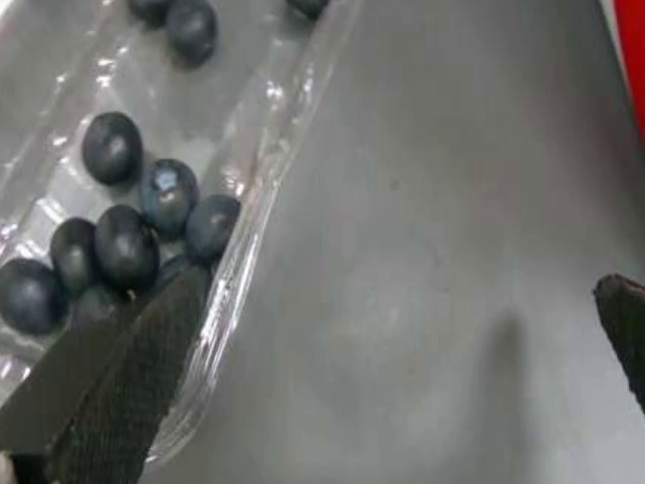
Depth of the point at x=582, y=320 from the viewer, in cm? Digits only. 15.2
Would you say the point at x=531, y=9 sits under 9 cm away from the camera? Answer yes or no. no
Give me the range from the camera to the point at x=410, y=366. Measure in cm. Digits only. 15.2
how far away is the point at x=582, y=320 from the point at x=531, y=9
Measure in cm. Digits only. 10.1
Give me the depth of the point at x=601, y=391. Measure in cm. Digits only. 14.5
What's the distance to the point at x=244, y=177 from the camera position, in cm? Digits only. 17.6
